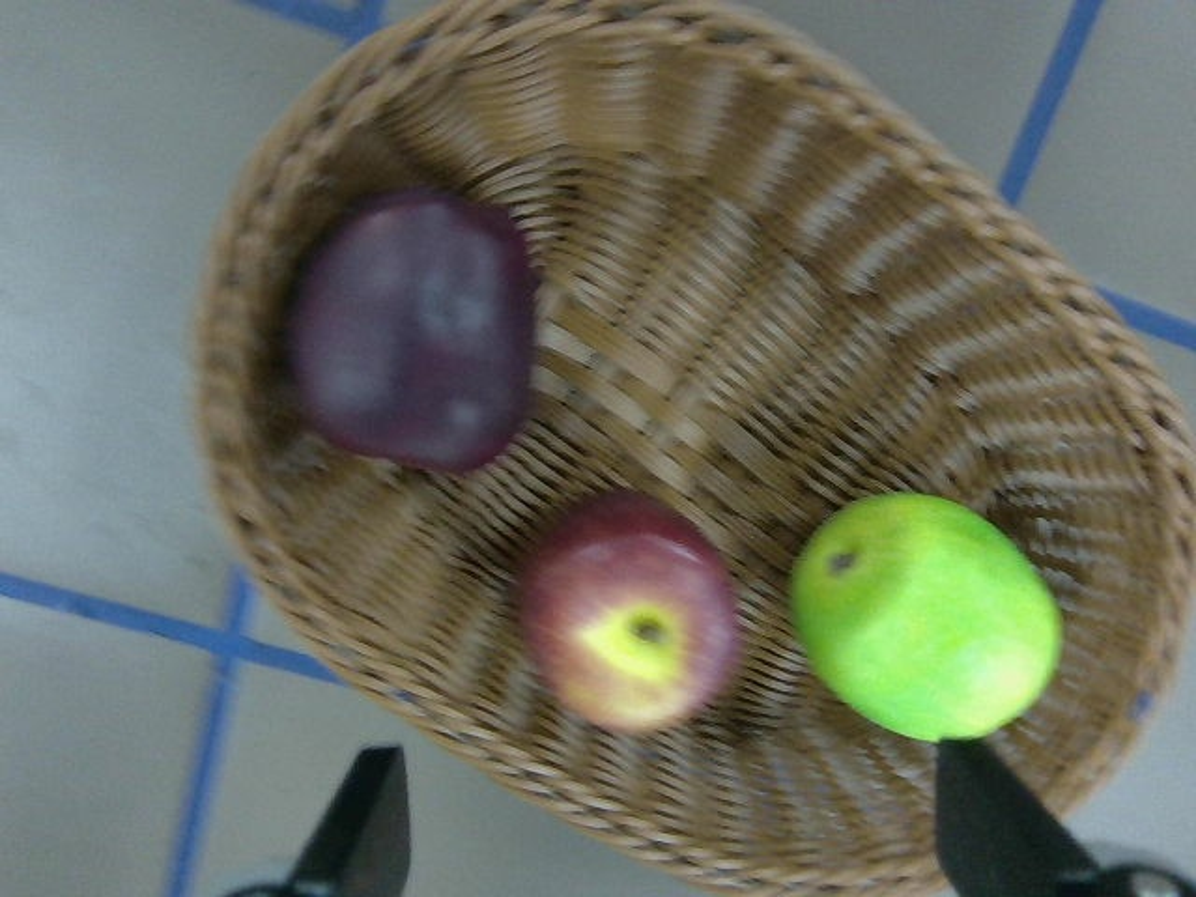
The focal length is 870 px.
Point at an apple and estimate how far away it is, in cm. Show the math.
Position in the image: (628, 625)
Edges: (548, 534), (712, 698)
Apparent size = sqrt((712 - 548)^2 + (698 - 534)^2) = 232 px
Physical size: about 7.8 cm
Depth = focal length * physical size / apparent size = 870 * 7.8 / 232 = 29.2 cm
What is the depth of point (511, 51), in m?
0.245
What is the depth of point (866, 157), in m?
0.266
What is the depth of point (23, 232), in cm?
30.2
